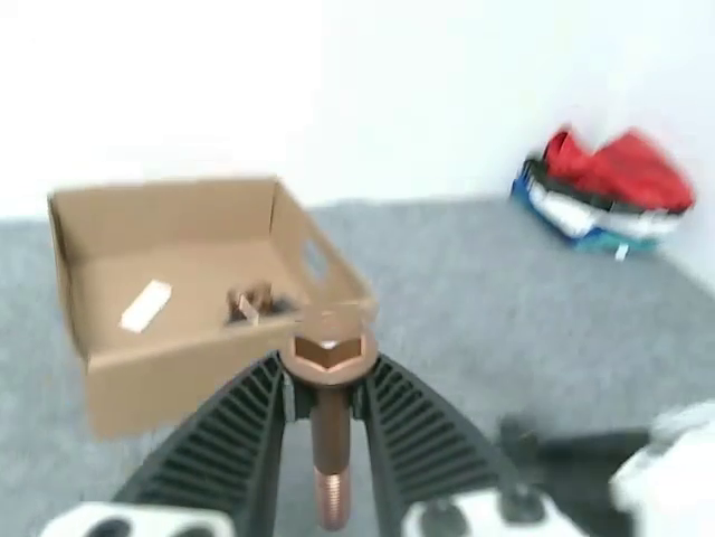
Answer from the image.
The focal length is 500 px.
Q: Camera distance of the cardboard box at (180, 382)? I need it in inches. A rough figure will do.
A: 12 inches
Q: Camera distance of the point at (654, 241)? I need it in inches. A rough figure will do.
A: 27 inches
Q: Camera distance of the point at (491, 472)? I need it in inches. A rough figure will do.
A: 3 inches
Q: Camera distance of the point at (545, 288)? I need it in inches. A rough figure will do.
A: 22 inches
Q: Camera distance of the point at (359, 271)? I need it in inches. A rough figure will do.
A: 20 inches
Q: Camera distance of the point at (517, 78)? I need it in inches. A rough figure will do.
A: 25 inches
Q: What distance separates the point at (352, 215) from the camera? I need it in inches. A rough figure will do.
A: 24 inches
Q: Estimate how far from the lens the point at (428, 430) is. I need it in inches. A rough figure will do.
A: 4 inches
